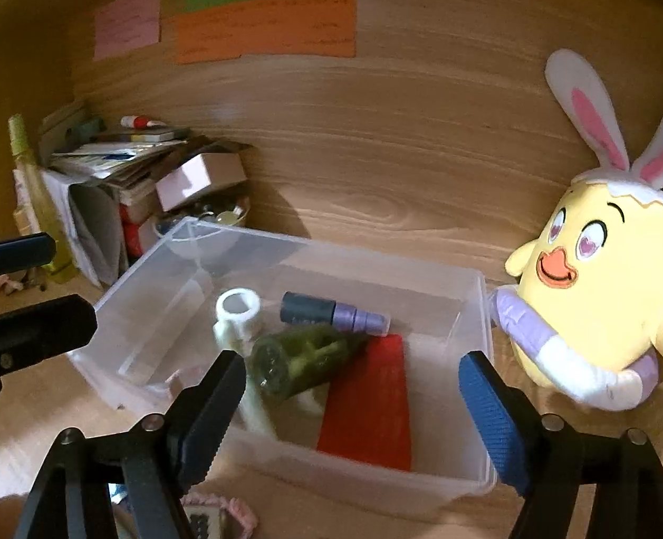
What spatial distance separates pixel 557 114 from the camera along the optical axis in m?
0.21

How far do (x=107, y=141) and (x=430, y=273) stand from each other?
386mm

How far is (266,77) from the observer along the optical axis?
28.1 centimetres

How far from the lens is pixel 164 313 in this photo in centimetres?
25.5

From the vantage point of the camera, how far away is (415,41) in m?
0.22

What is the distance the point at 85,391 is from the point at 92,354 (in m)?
0.08

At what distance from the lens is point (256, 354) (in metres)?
0.19

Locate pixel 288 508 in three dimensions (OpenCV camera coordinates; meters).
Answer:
(-0.029, 0.147, 0.161)

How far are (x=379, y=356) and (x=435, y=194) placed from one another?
16.4cm

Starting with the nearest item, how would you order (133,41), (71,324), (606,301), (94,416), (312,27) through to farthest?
(71,324), (606,301), (94,416), (312,27), (133,41)

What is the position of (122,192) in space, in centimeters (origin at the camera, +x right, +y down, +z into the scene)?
(-22.0, -8.0, 28.5)

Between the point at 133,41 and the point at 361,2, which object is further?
the point at 133,41

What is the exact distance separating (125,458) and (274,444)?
83 mm

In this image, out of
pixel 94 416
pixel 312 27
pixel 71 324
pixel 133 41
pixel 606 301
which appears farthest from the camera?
pixel 133 41

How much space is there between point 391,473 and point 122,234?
34.7 centimetres

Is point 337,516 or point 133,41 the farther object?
point 133,41

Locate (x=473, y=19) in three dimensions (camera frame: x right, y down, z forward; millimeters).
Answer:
(113, -208, 191)

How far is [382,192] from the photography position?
31.8 centimetres

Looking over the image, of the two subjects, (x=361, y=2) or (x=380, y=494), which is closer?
(x=380, y=494)

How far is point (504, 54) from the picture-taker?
200 millimetres

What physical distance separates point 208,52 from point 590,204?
0.38m

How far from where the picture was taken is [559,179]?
0.24 metres

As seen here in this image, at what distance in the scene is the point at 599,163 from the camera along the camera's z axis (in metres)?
0.20
